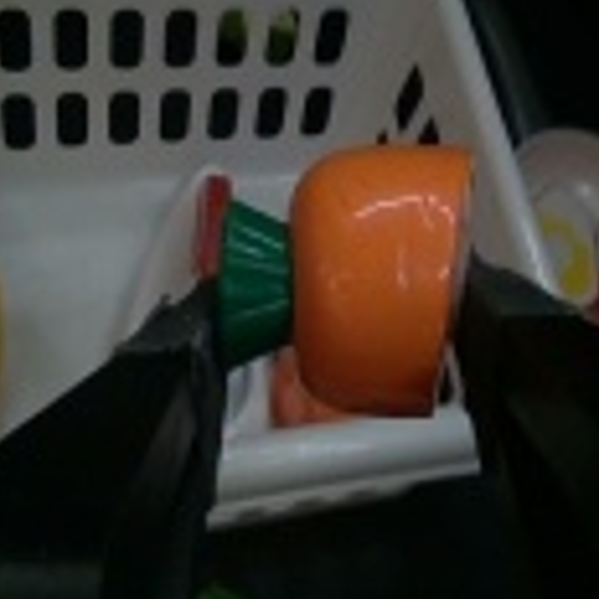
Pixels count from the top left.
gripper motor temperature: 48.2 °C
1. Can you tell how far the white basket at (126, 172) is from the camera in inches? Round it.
16 inches
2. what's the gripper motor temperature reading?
48.2 °c
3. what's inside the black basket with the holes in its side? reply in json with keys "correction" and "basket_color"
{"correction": "the basket with holes isn't black, it's white", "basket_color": "white"}
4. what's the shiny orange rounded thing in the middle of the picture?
it looks like an orange bowl or cup tipped on its side.
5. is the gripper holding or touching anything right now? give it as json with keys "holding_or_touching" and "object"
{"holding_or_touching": true, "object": "shiny orange bowl-like object with a green ridged piece at one end"}
